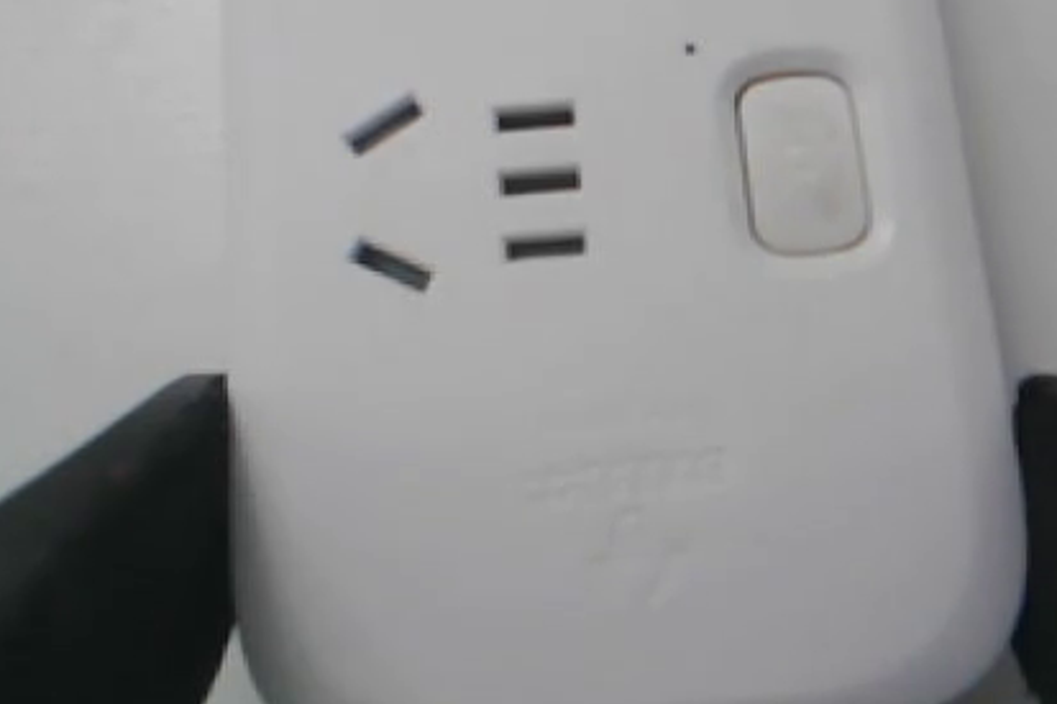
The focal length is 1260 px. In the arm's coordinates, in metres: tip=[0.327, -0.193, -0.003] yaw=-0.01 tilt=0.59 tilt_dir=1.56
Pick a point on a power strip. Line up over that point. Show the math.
Power strip: at (612, 270)
Where the gripper would land: (637, 519)
Error right in the image ≈ -0.002 m
Error up in the image ≈ 0.021 m
Image right, in the arm's axes = (cos(yaw), sin(yaw)) = (cos(-0.01), sin(-0.01)) = (1.000, -0.010)
Image up, in the arm's axes = (-sin(yaw), cos(yaw)) = (0.010, 1.000)
Move = error right · image right + error up · image up = -0.002 · (1.000, -0.010) + 0.021 · (0.010, 1.000) = (-0.002, 0.021) m
Target = tip + move = (0.327, -0.193) + (-0.002, 0.021) = (0.325, -0.172) m
Distance to move = √((-0.002)² + 0.021²) = 0.021 m
Already lined up (within 0.02 m)? 0.021 ≥ 0.02, so no
